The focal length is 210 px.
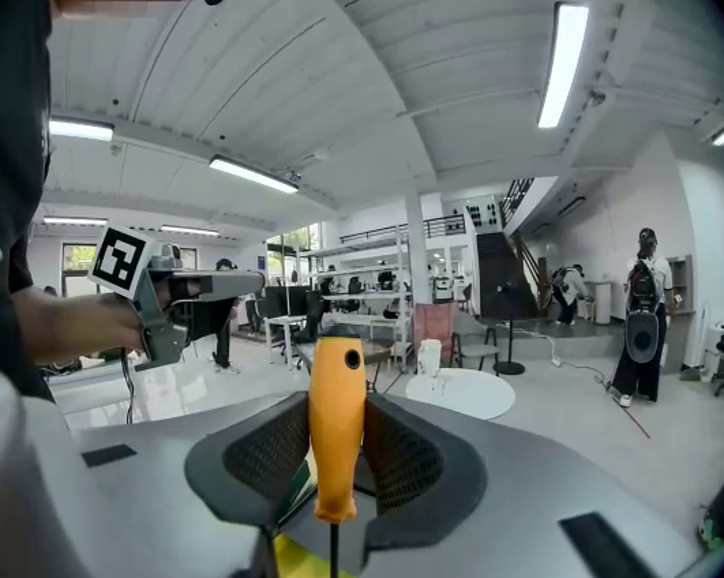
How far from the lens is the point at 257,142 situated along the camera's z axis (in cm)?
194.9

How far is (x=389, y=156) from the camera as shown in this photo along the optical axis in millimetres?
2575

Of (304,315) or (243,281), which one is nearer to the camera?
(243,281)

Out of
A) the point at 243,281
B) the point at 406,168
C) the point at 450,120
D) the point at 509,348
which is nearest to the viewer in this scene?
the point at 243,281

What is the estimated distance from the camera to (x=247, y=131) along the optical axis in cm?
172.6

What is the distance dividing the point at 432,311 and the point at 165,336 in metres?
3.129

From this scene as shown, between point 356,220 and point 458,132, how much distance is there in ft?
23.421

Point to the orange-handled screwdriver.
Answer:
[336,421]

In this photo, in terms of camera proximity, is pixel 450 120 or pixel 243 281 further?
pixel 450 120

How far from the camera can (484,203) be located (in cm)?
805.6

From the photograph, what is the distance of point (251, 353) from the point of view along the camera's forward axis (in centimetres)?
357.4

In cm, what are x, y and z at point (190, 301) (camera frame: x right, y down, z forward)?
(-19.6, 1.4, 19.0)

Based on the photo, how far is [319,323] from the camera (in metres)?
3.071

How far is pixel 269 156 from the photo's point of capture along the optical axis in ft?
7.389

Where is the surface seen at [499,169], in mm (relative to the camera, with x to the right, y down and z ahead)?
(2100, -1772, 2619)

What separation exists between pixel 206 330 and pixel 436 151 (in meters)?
3.209

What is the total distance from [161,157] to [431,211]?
907.7 cm

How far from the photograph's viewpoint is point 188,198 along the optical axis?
2.778 metres
